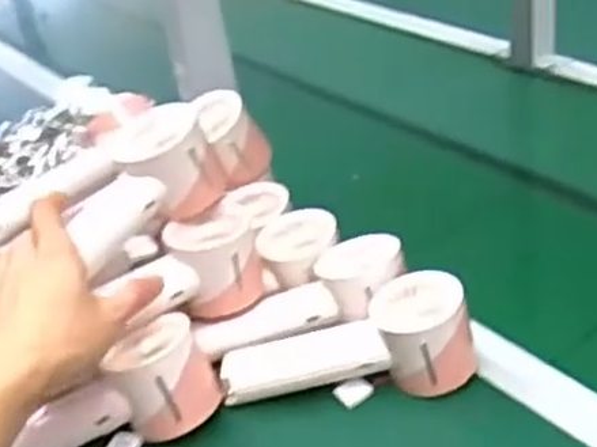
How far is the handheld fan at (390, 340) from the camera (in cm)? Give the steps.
Edges: (220, 372), (470, 327)
Physical size ≈ 17.5 cm
Apparent size = sqrt((470 - 220)^2 + (372 - 327)^2) = 254 px
Focal length ≈ 890 px
Depth = focal length * physical size / apparent size = 890 * 17.5 / 254 = 61.3 cm
